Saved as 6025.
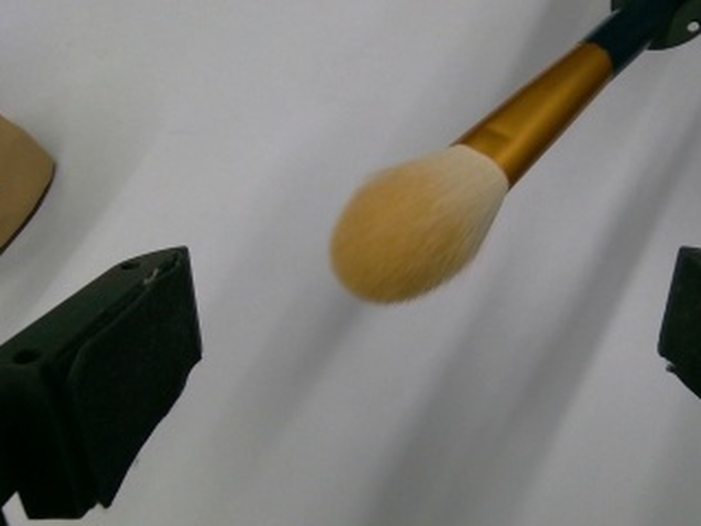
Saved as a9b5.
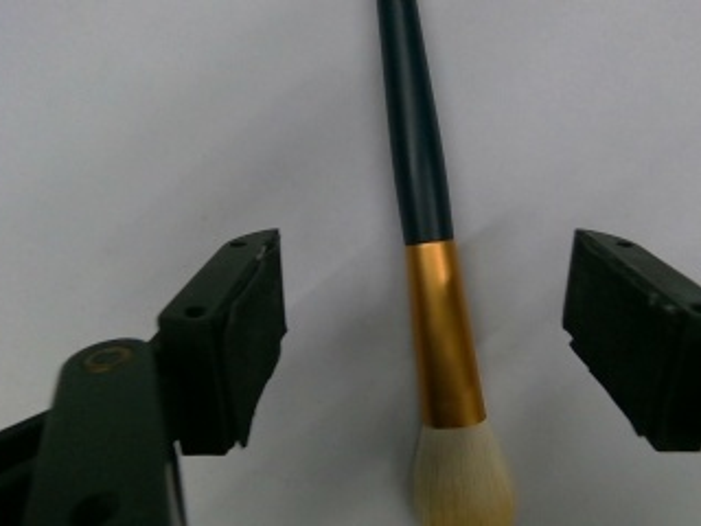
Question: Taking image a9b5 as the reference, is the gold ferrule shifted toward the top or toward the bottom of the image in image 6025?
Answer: toward the top

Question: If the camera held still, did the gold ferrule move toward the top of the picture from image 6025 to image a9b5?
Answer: no

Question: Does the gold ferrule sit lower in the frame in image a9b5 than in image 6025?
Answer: yes

